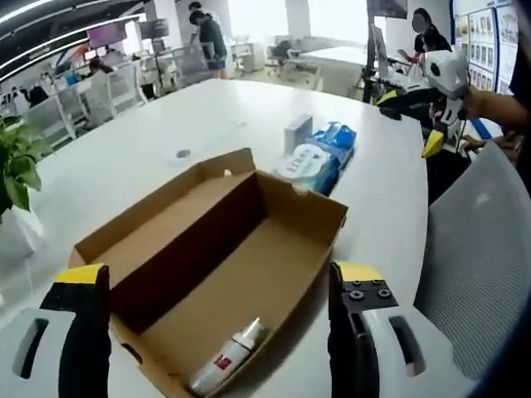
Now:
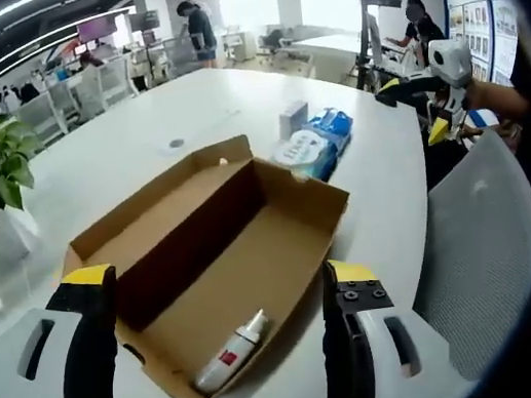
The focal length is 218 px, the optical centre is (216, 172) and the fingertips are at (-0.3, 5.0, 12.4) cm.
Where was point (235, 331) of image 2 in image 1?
[231, 337]
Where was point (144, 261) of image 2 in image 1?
[146, 266]
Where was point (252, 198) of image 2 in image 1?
[253, 210]
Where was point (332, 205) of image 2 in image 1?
[331, 219]
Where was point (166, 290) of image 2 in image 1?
[167, 296]
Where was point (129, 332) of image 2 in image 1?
[129, 334]
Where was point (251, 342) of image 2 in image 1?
[246, 348]
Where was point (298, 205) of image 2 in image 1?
[299, 218]
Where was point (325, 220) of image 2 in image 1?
[323, 233]
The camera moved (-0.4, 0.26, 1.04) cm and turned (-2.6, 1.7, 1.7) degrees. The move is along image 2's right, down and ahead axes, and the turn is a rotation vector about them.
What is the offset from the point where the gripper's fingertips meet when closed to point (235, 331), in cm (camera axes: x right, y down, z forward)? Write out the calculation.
In image 1: (231, 337)
Lens distortion: too large to triangulate
Depth ≈ 19.2 cm
Right of the camera ≈ 2.1 cm
Down from the camera ≈ 17.5 cm
Offset = (right, down, depth) - fingertips = (2.1, 17.5, 19.2) - (-0.3, 5.0, 12.4) = (2.4, 12.5, 6.8) cm
Would closing now pinch that exact spot? no
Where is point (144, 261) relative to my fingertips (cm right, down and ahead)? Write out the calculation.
In image 1: (146, 266)
Lens distortion: too large to triangulate
Depth ≈ 21.5 cm
Right of the camera ≈ -7.9 cm
Down from the camera ≈ 9.7 cm
Offset = (right, down, depth) - fingertips = (-7.9, 9.7, 21.5) - (-0.3, 5.0, 12.4) = (-7.6, 4.7, 9.1) cm
Would closing now pinch that exact spot? no
